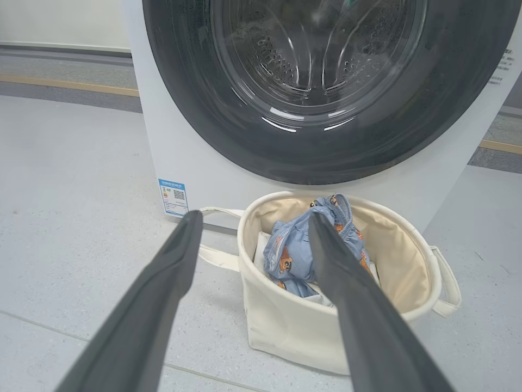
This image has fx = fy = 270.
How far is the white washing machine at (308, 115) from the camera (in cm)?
46.2
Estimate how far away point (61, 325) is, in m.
0.51
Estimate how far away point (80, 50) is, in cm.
142.1
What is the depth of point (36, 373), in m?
0.44
